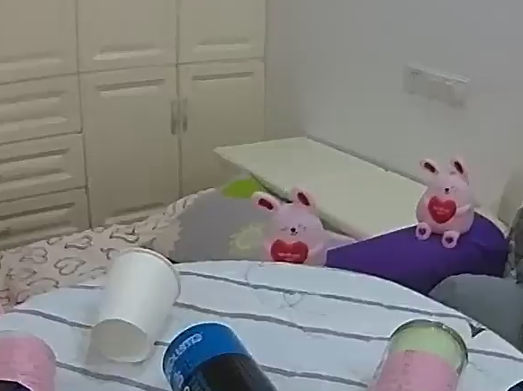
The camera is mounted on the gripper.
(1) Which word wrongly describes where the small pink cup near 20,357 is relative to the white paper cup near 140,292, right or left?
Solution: right
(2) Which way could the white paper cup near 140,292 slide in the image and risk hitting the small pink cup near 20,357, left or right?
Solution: left
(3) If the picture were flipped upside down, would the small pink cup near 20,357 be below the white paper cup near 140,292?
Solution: no
